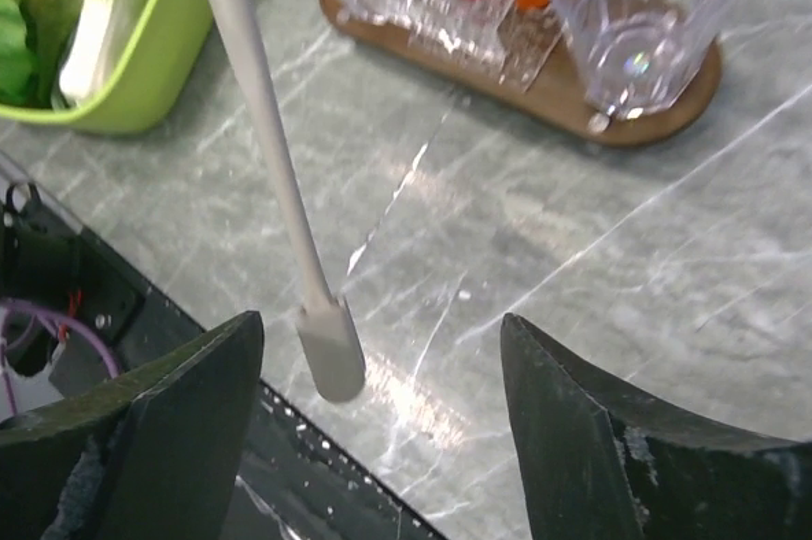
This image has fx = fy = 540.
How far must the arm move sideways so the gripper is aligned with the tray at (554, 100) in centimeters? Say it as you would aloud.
ten centimetres to the right
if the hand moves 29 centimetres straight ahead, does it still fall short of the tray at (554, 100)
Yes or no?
no
